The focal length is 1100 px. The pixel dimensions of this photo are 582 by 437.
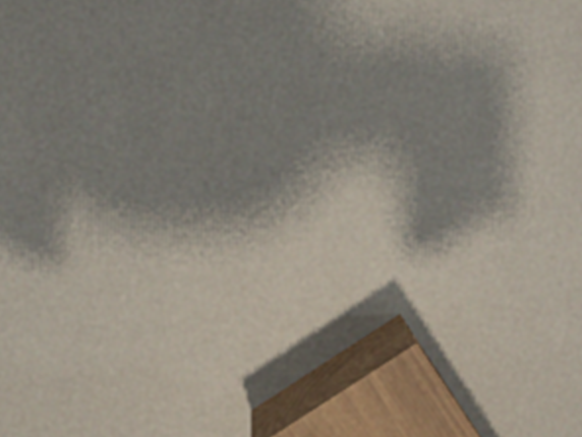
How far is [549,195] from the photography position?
278mm

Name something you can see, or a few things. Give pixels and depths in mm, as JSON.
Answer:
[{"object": "tray", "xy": [168, 207], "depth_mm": 276}]

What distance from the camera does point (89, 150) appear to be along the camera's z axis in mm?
273

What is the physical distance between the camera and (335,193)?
27.6 centimetres

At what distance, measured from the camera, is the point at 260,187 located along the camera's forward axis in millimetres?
276

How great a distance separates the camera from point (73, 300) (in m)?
0.278
